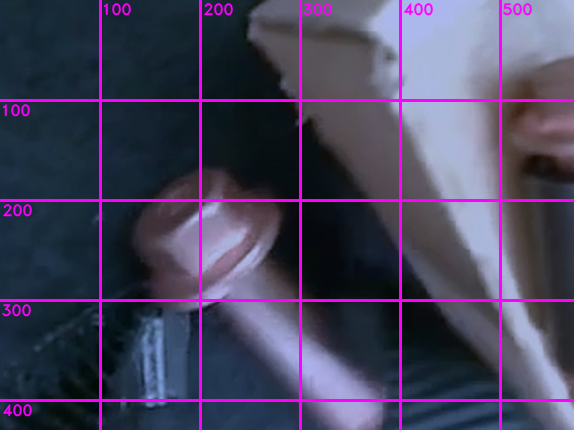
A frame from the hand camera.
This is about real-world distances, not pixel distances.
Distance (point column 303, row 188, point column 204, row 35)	1 in
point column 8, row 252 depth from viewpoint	5 in
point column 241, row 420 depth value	6 in
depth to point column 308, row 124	5 in
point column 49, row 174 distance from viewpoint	5 in
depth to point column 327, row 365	5 in
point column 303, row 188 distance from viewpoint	5 in
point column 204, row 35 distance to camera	5 in
